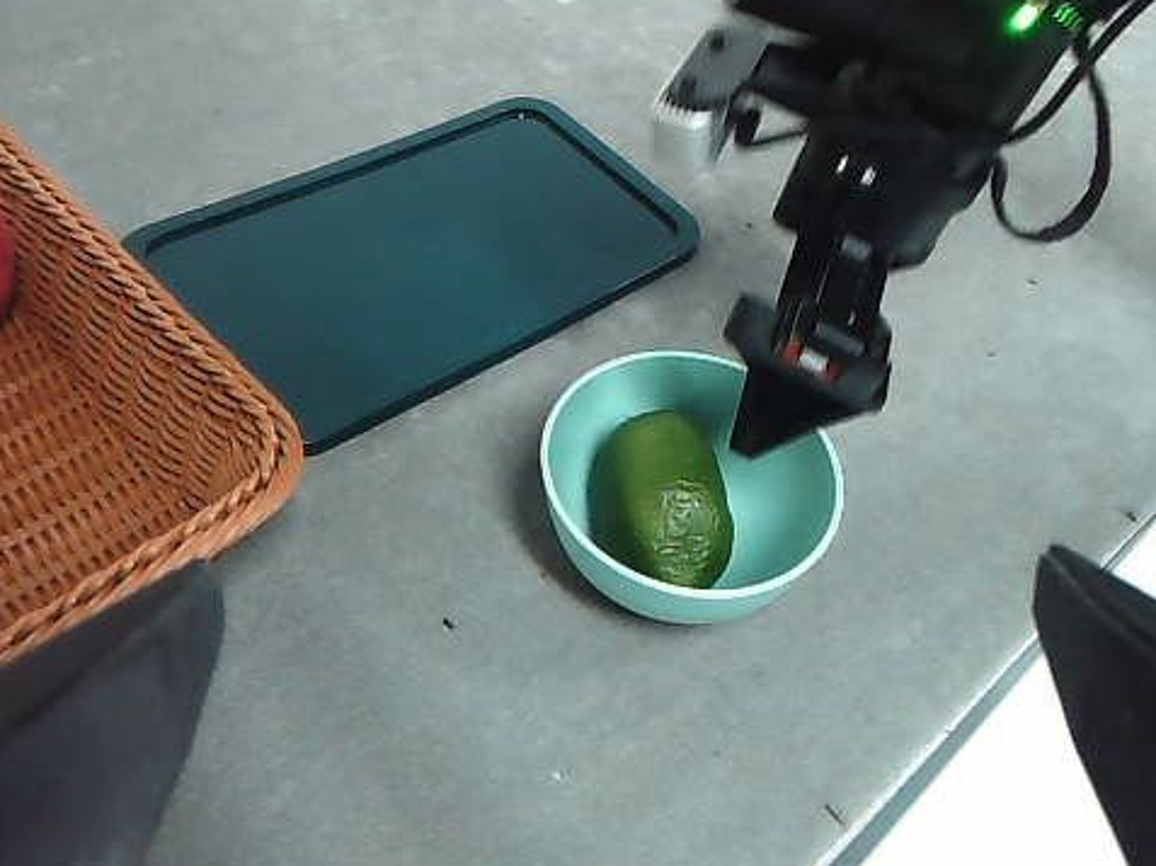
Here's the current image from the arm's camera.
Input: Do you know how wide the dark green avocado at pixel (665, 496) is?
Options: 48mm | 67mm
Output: 48mm
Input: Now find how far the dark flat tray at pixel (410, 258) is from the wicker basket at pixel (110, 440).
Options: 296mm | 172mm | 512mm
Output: 172mm
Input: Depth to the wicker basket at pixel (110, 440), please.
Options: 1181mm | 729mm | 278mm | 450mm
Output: 450mm
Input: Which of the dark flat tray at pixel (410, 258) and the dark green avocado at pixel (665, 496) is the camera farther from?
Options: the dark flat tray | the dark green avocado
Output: the dark flat tray
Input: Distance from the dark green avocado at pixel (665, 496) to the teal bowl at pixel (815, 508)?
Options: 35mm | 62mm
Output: 62mm
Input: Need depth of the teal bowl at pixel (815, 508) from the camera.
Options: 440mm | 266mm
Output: 440mm
